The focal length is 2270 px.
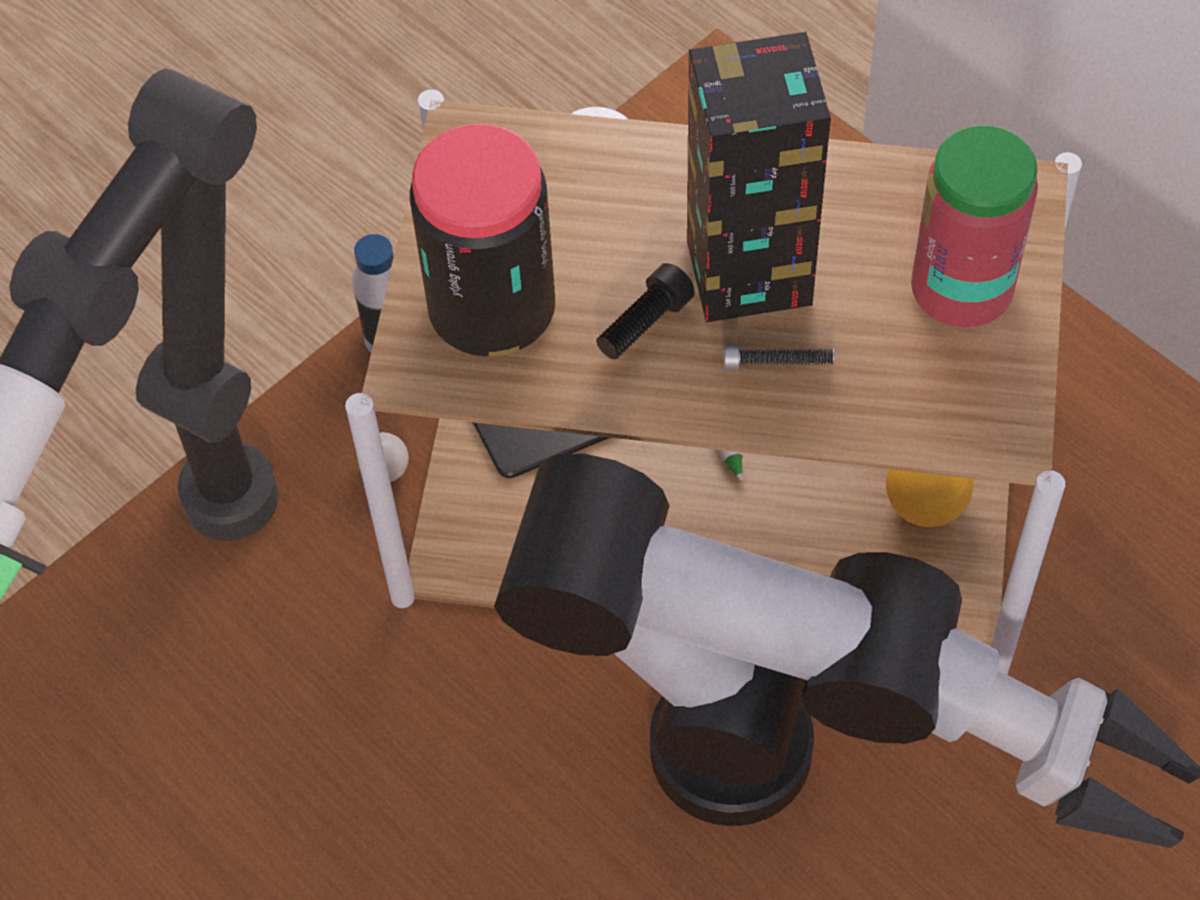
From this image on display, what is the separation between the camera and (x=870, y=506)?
1.77 metres

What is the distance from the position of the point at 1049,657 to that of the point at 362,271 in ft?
1.97

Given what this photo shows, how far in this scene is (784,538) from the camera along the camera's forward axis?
5.755ft

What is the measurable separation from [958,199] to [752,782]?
44.1 centimetres

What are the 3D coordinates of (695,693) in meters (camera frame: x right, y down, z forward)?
(0.064, 0.163, 1.521)

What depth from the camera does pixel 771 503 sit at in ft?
5.81

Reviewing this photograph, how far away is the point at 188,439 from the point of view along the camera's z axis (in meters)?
1.67

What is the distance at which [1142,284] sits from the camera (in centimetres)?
224.1

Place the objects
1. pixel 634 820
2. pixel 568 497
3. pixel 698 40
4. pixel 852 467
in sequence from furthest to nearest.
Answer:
pixel 698 40
pixel 852 467
pixel 634 820
pixel 568 497

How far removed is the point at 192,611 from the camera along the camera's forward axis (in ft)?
5.72

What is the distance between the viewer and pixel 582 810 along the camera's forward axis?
1.65 meters

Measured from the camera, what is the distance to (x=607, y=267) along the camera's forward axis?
5.084 ft

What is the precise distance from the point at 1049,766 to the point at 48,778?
0.72m

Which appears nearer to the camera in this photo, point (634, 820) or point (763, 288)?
point (763, 288)

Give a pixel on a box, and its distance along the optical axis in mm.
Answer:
[755,174], 1391 mm

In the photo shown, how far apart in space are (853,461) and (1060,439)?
0.39 metres

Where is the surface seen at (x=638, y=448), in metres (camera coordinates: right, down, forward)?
(0.030, -0.001, 1.798)

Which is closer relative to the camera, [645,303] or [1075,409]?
[645,303]
